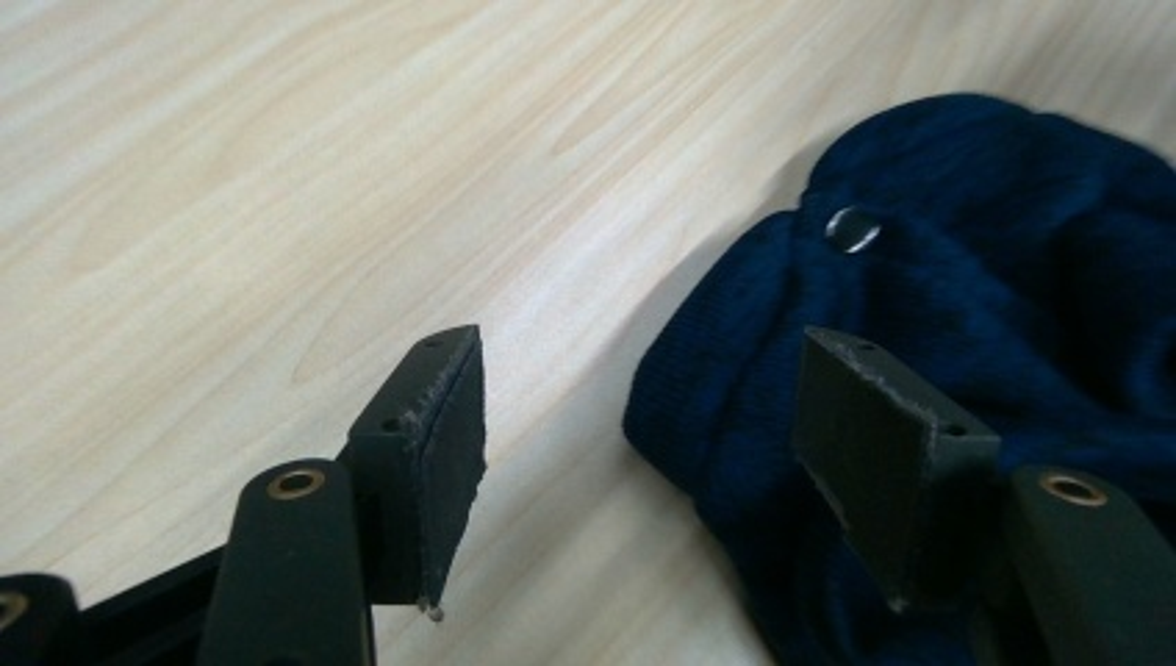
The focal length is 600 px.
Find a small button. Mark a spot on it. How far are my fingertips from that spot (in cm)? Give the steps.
Where the fingertips would meet: pixel (642, 367), depth ≈ 11.2 cm
Small button: pixel (850, 231), depth ≈ 15.6 cm
Ahead = object depth − fingertip depth = 15.6 − 11.2 = 4.4 cm
Right of the fingertips ≈ 5.8 cm
Down from the fingertips ≈ -3.3 cm
Straight-line distance = √(ahead² + right² + down²) = √(4.4² + 5.8² + (-3.3)²) = 8.0 cm
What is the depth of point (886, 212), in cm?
15.8
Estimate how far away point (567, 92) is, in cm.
19.7
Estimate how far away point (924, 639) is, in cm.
11.0
